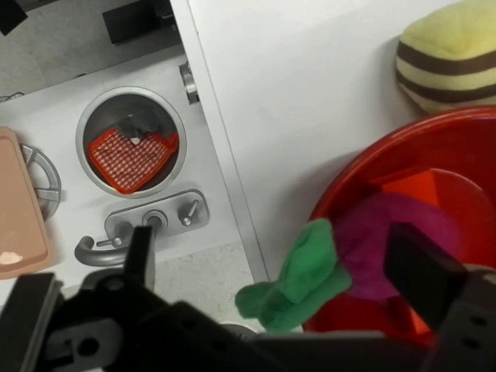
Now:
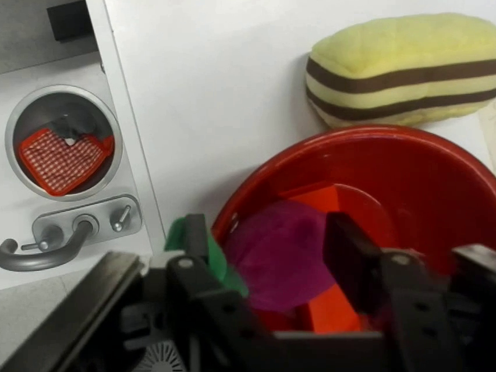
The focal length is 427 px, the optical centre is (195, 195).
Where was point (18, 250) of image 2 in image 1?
[95, 246]
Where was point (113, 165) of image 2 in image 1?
[178, 161]
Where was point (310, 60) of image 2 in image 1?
[401, 46]
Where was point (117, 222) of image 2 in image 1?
[186, 217]
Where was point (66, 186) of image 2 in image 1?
[134, 183]
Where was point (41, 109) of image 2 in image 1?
[107, 111]
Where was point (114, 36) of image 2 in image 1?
[200, 37]
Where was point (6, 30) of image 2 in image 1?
[65, 37]
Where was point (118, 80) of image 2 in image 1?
[204, 77]
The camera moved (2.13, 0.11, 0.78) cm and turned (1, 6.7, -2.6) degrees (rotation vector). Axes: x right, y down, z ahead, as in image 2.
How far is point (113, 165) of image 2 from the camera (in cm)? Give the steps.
Same point in image 1: (178, 161)
Lens distortion: small
Without the rotation = (178, 161) rotated by (-1, -6.7, 2.6) degrees = (129, 166)
Shift in x = 129 - 113 = 16 px
Pixels from centre = 129 - 195 = -66 px
Depth = (focal length · move right - pixels from centre · move ahead) / shift = (427 · 2.13 - (-66) · 0.78) / 16 = (909.51 - (-51.48)) / 16 = 960.99 / 16 = 60.1 cm
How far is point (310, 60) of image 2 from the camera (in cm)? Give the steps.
Same point in image 1: (401, 46)
Lens distortion: small
Without the rotation = (401, 46) rotated by (-1, -6.7, 2.6) degrees = (347, 69)
Shift in x = 347 - 310 = 37 px
Pixels from centre = 347 - 195 = 152 px
Depth = (focal length · move right - pixels from centre · move ahead) / shift = (427 · 2.13 - 152 · 0.78) / 37 = (909.51 - 118.56) / 37 = 790.95 / 37 = 21.4 cm
